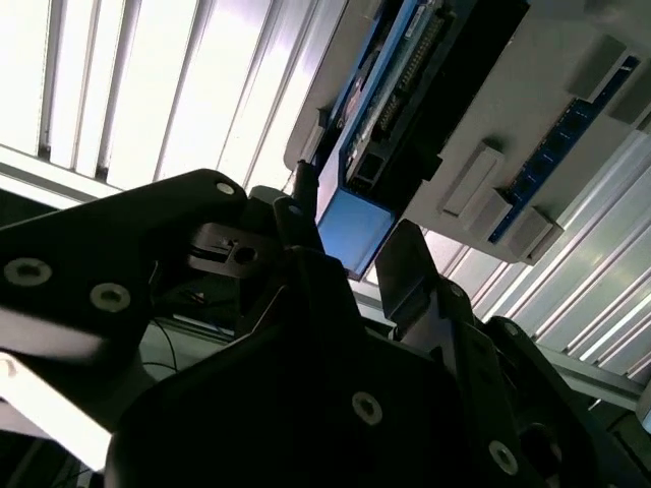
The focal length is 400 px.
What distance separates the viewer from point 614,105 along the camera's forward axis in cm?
25.6

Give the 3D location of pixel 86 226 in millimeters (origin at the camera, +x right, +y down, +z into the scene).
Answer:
(-46, -3, 77)

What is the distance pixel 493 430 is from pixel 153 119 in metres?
0.273

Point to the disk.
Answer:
[392,113]

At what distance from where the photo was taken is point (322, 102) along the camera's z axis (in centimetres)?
25.7

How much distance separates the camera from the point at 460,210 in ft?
0.948

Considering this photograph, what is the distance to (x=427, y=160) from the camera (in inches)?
4.95

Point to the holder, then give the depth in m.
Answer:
[529,113], 0.261 m

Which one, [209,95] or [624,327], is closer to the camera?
[209,95]

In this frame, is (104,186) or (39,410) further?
(104,186)

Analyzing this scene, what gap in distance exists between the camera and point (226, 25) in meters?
0.241

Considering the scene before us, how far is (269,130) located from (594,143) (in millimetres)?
222

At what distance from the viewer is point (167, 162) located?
287 millimetres

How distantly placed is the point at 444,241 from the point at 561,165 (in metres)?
0.098

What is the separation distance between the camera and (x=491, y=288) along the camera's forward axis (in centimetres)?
34.3

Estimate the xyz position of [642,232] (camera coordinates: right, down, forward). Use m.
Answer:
(0.251, -0.007, 0.314)

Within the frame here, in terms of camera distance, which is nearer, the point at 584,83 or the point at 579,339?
the point at 584,83

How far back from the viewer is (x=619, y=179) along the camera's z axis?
11.44 inches

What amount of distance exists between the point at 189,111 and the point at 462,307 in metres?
0.227
